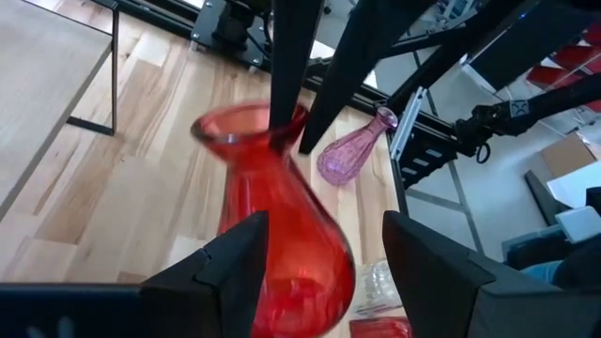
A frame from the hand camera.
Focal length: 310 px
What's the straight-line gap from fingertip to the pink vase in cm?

38.5

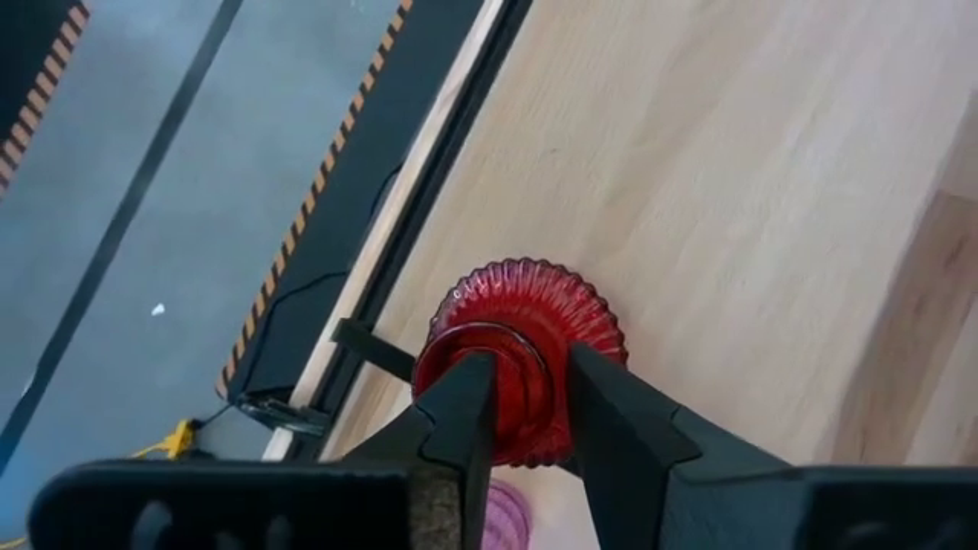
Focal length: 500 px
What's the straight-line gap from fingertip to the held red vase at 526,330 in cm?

0.8

